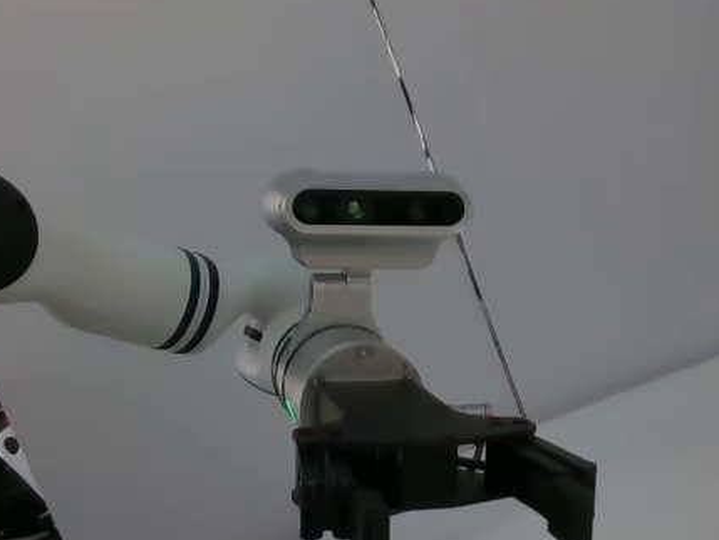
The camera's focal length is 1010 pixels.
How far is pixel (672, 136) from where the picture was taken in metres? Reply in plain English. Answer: Looks like 0.846 m.
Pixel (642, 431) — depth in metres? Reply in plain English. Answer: 0.769 m from the camera.
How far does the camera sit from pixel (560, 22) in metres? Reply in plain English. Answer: I'd say 0.832 m.
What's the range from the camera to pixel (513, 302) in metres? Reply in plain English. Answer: I'd say 0.862 m.
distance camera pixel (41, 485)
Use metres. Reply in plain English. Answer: 0.860 m.
